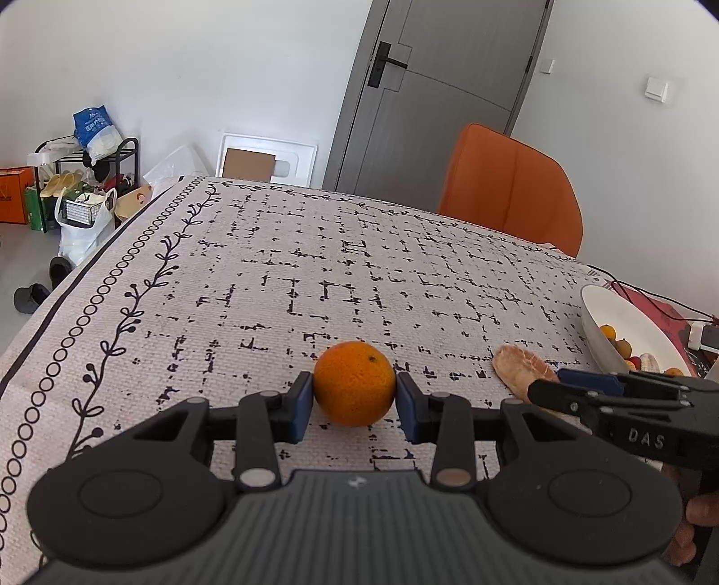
Input: Please report the distance between the lens and the point at column 505, row 163.
Output: about 0.720 m
Input: What's the camera depth reading for the point at column 438, row 361?
Output: about 0.226 m
Input: The point at column 364, row 138: more than 3 m from the lens or not? Reply YES or NO.
Output: NO
